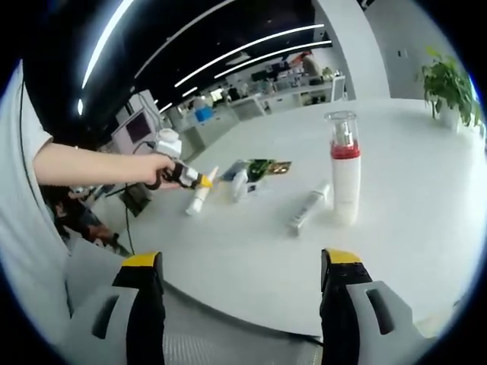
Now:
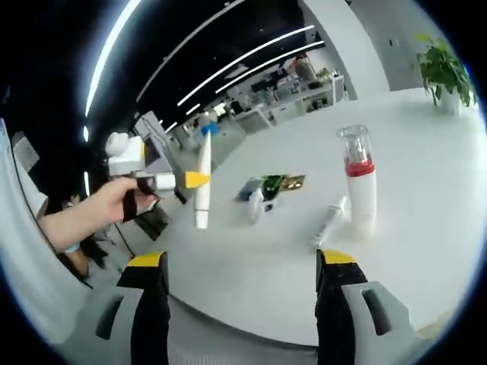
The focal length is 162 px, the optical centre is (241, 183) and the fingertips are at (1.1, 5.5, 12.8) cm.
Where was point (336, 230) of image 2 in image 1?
[317, 214]
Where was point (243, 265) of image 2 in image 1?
[224, 244]
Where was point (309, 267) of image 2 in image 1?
[288, 250]
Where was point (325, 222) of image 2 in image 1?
[306, 206]
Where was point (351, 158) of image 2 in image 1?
[337, 142]
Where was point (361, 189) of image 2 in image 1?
[344, 174]
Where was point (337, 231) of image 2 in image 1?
[318, 216]
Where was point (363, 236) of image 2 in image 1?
[343, 222]
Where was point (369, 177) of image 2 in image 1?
[354, 162]
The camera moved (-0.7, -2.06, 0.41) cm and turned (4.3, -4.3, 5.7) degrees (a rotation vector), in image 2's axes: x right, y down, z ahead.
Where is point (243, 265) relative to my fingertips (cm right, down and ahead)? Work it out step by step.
In image 1: (224, 244)
Lens distortion: small
Corrected for the turn = (224, 244) rotated by (-4.3, 4.3, -5.7) degrees = (243, 259)
Shift in y = 259 − 265 = -6 px, too small to triangulate
Depth by eye ≈ 28.2 cm
Right of the camera ≈ 0.5 cm
Down from the camera ≈ 16.0 cm
From the fingertips = (right, down, depth) − fingertips = (0.5, 16.0, 28.2) − (1.1, 5.5, 12.8) = (-0.6, 10.5, 15.4) cm
Would closing now pinch that exact spot? no
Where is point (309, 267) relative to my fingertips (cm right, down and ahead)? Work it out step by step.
In image 1: (288, 250)
Lens distortion: too large to triangulate
Depth by eye ≈ 21.2 cm
Right of the camera ≈ 10.7 cm
Down from the camera ≈ 13.3 cm
From the fingertips = (right, down, depth) − fingertips = (10.7, 13.3, 21.2) − (1.1, 5.5, 12.8) = (9.6, 7.8, 8.4) cm
Would closing now pinch that exact spot? no
